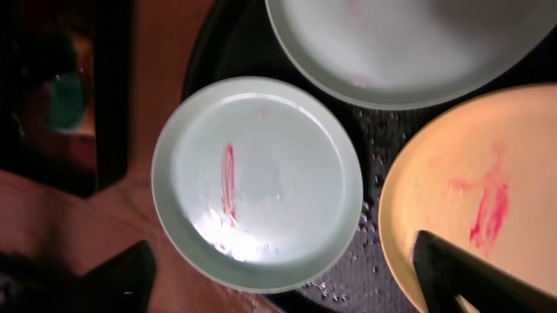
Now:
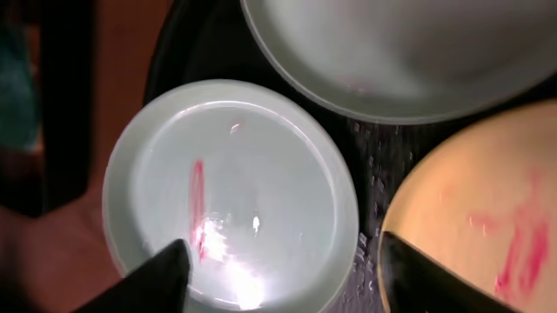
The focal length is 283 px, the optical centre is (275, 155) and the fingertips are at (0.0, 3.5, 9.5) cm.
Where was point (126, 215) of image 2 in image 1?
[169, 190]
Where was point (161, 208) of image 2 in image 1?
[198, 184]
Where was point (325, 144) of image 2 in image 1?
[335, 128]
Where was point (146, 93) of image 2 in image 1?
[184, 91]
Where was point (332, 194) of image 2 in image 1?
[341, 168]
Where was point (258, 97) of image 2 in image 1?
[279, 90]
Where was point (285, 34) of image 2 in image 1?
[304, 41]
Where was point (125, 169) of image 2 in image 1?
[168, 153]
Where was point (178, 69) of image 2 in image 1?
[210, 69]
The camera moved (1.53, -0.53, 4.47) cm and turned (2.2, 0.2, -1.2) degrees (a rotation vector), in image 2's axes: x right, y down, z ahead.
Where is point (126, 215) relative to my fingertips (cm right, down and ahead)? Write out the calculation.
Match in image 1: (169, 190)
Lens distortion: small
Without the rotation = (169, 190) rotated by (-2.2, -0.2, 1.2) degrees = (166, 199)
Parallax in x = 166 - 126 = 40 px
Pixels from centre = 166 - 275 = -109 px
Depth = (focal length · move right - pixels from centre · move ahead) / parallax = (283 · 1.53 - (-109) · 4.47) / 40 = (432.99 - (-487.23)) / 40 = 920.22 / 40 = 23.0 cm
Right of the camera = (x - centre x) · depth / focal length = (126 - 275) · 23.0 / 283 = -12.1 cm
Down from the camera = (y - centre y) · depth / focal length = (215 - 155) · 23.0 / 283 = 4.9 cm
From the fingertips = (right, down, depth) - fingertips = (-12.1, 4.9, 23.0) - (0.0, 3.5, 9.5) = (-12.1, 1.4, 13.5) cm
Would closing now pinch that exact spot? no
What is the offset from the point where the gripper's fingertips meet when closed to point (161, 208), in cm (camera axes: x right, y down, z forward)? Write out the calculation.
Match in image 1: (198, 184)
Lens distortion: small
Without the rotation = (198, 184) rotated by (-2.2, -0.2, 1.2) degrees = (196, 193)
Parallax in x = 196 - 161 = 35 px
Pixels from centre = 196 - 275 = -79 px
Depth = (focal length · move right - pixels from centre · move ahead) / parallax = (283 · 1.53 - (-79) · 4.47) / 35 = (432.99 - (-353.13)) / 35 = 786.12 / 35 = 22.5 cm
Right of the camera = (x - centre x) · depth / focal length = (161 - 275) · 22.5 / 283 = -9.1 cm
Down from the camera = (y - centre y) · depth / focal length = (208 - 155) · 22.5 / 283 = 4.2 cm
From the fingertips = (right, down, depth) - fingertips = (-9.1, 4.2, 22.5) - (0.0, 3.5, 9.5) = (-9.1, 0.7, 13.0) cm
Would closing now pinch that exact spot? no
